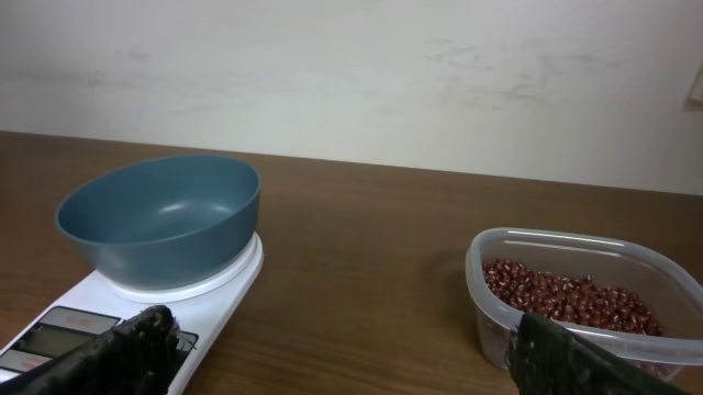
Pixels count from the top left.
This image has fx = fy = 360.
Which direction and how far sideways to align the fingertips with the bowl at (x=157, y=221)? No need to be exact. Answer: 21 centimetres to the left
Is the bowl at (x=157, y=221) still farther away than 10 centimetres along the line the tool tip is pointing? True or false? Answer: true
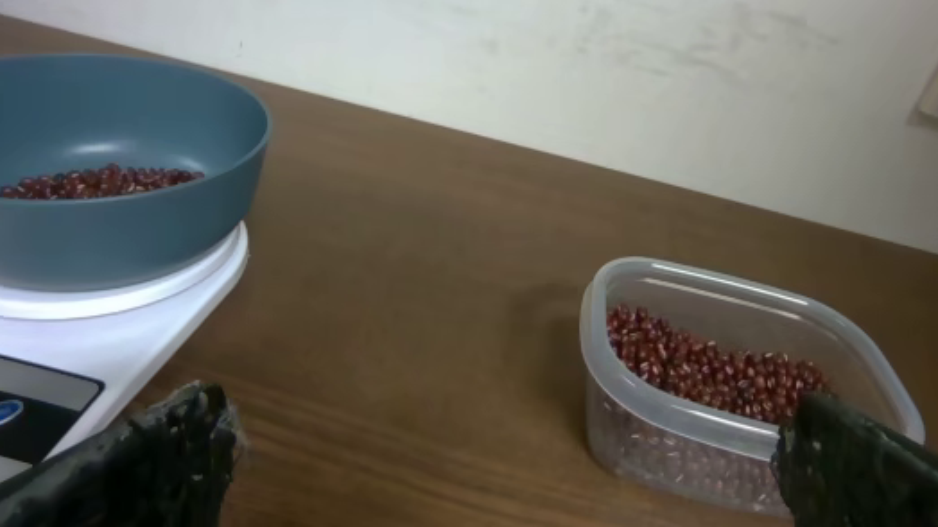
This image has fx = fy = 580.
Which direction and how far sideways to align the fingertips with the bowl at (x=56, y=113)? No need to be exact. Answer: 27 centimetres to the left
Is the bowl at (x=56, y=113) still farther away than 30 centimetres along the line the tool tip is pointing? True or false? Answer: false
